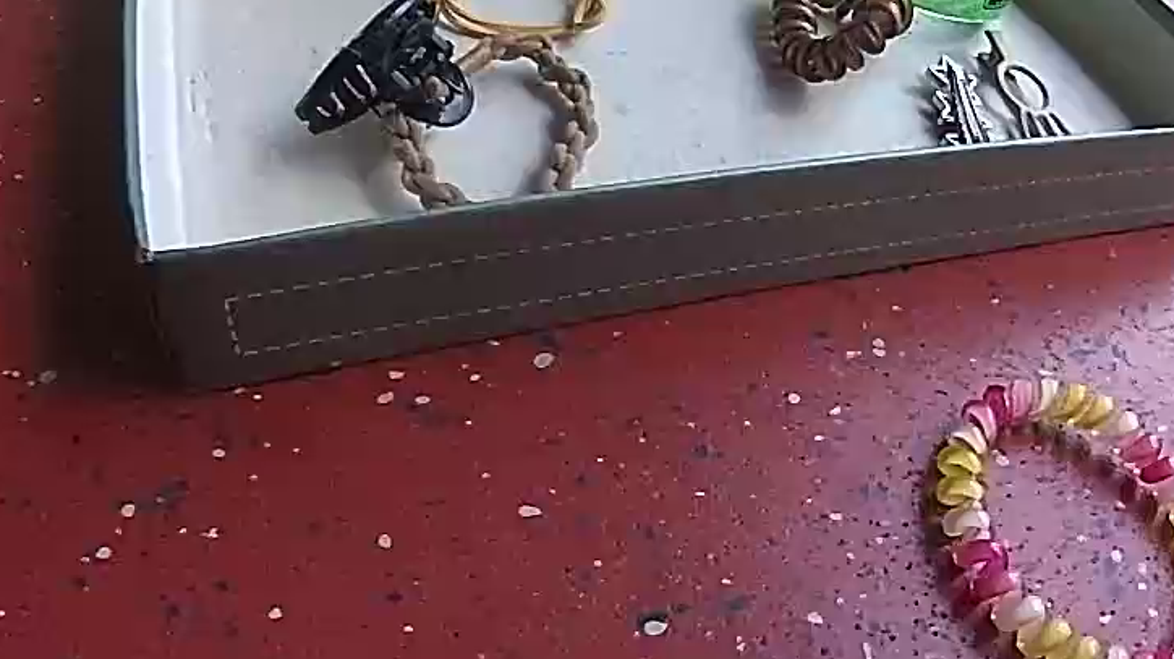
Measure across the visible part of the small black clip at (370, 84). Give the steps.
Real size ≈ 3.6 cm
Edges: (301, 117), (449, 49)
Apparent size = √((449 - 301)² + (117 - 49)²) = 163 px
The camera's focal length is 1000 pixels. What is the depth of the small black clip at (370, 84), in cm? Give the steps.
Distance = focal length · real size / apparent size = 1000 · 3.6 / 163 = 22.1 cm
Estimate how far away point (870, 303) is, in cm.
20.2
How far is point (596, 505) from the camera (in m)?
0.17
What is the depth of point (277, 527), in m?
0.17
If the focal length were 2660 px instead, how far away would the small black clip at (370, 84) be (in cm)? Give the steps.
Distance = focal length · real size / apparent size = 2660 · 3.6 / 163 = 58.7 cm
